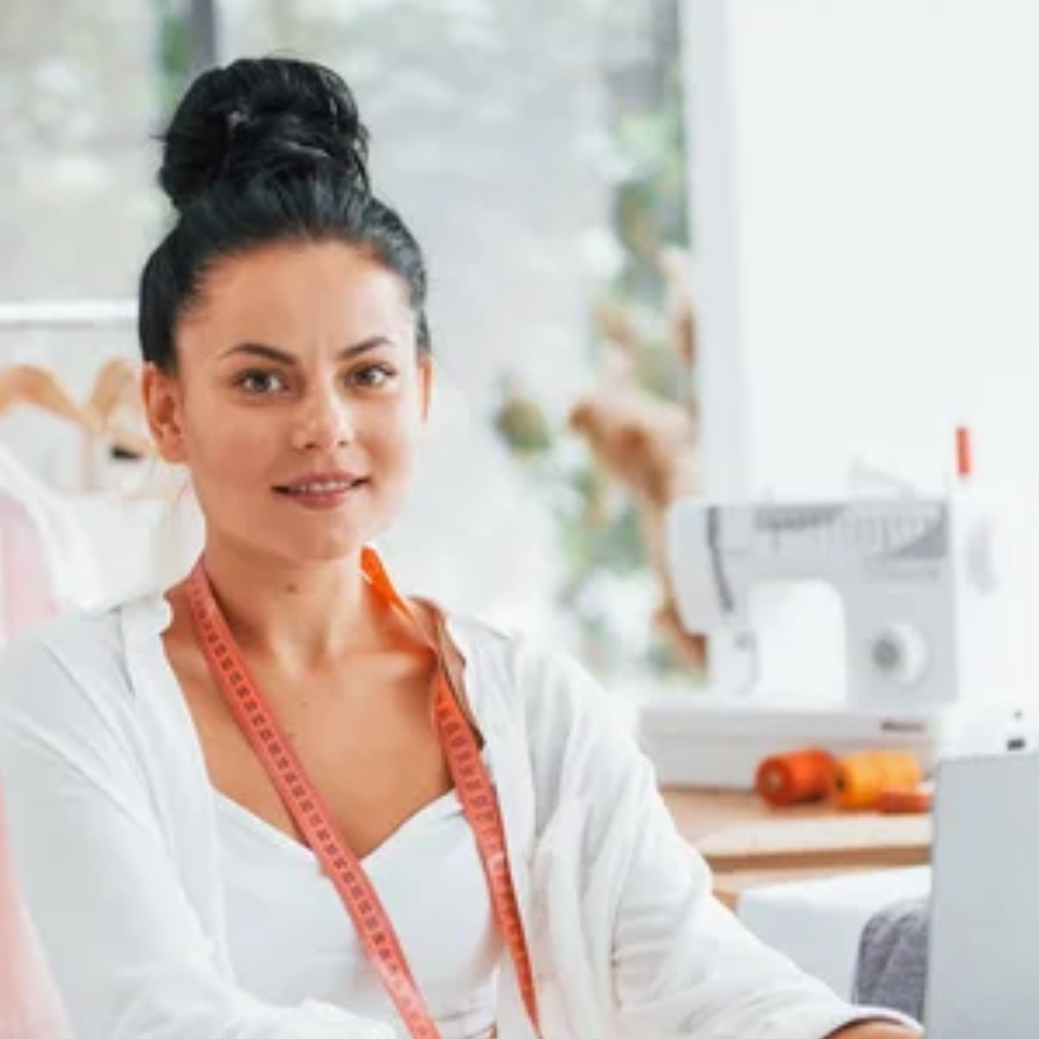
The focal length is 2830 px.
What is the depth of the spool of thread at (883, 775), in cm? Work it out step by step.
Opposite edges: (833, 779), (924, 779)
Real size ≈ 11.1 cm
Apparent size = 924 - 833 = 91 px
Depth = focal length · real size / apparent size = 2830 · 11.1 / 91 = 345.2 cm
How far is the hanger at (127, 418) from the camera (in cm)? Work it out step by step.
Opposite edges: (109, 360), (130, 464)
Real size ≈ 15.2 cm
Apparent size = √((130 - 109)² + (464 - 360)²) = 106 px
Depth = focal length · real size / apparent size = 2830 · 15.2 / 106 = 405.8 cm
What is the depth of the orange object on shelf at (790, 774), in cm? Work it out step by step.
Opposite edges: (753, 784), (838, 771)
Real size ≈ 10.7 cm
Apparent size = √((838 - 753)² + (784 - 771)²) = 86 px
Depth = focal length · real size / apparent size = 2830 · 10.7 / 86 = 352.1 cm
